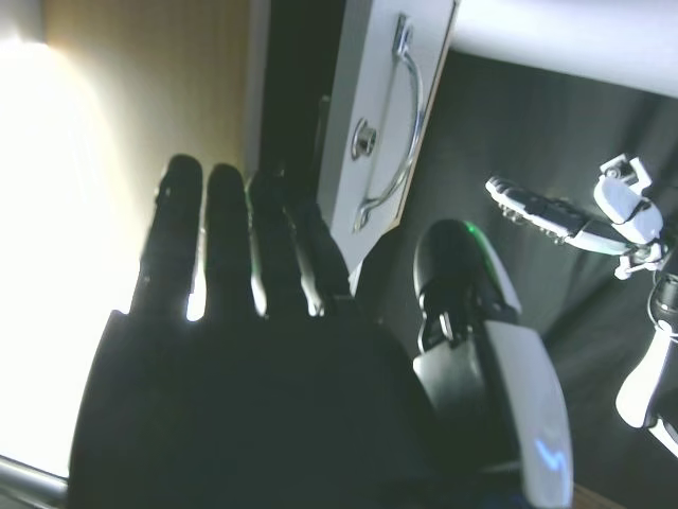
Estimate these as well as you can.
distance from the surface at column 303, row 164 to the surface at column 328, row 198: 0.9 in
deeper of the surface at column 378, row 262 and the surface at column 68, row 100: the surface at column 378, row 262
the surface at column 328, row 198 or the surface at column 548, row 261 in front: the surface at column 328, row 198
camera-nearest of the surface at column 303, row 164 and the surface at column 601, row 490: the surface at column 303, row 164
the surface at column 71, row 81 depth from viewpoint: 9.4 in
